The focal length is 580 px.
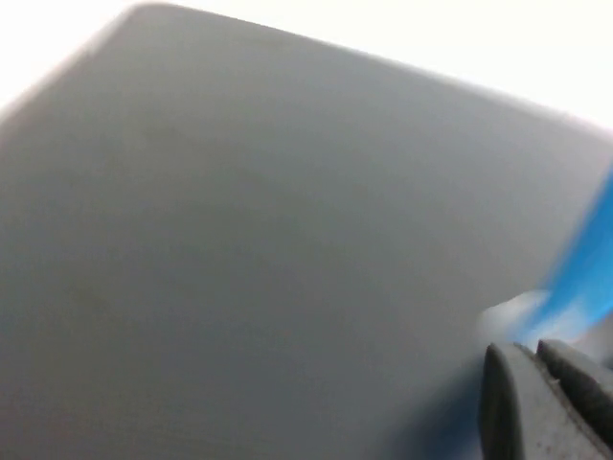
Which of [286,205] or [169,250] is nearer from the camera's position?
[169,250]

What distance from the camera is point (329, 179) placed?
0.395m

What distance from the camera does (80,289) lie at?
0.245 meters

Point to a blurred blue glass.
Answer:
[586,264]

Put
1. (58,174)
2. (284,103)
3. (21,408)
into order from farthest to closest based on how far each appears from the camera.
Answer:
1. (284,103)
2. (58,174)
3. (21,408)

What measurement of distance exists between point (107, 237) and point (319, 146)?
19.6 cm

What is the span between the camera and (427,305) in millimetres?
327

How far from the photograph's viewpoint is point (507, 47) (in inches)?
23.03

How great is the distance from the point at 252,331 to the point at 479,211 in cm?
24.1

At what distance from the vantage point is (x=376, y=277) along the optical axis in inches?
12.91

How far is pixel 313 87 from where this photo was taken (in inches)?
20.25

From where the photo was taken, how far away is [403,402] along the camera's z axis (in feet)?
0.866

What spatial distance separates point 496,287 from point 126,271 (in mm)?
225

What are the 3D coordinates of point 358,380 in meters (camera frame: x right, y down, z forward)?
(0.023, 0.065, 0.263)

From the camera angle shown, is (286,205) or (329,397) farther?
(286,205)

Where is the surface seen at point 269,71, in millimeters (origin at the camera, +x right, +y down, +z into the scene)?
(-34, -144, 511)

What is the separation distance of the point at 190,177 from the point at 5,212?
0.103 metres

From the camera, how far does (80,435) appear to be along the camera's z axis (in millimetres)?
195
